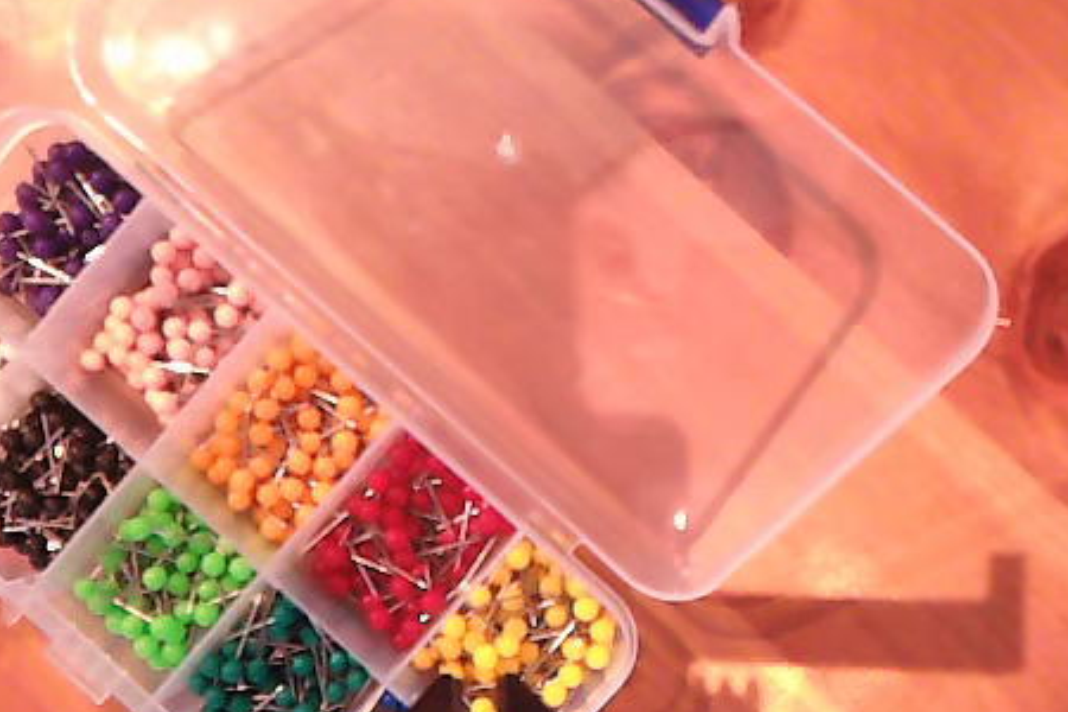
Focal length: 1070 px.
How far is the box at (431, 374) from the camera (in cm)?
17.4
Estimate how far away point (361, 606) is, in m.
0.172
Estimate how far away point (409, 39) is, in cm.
17.4
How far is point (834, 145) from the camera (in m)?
0.168
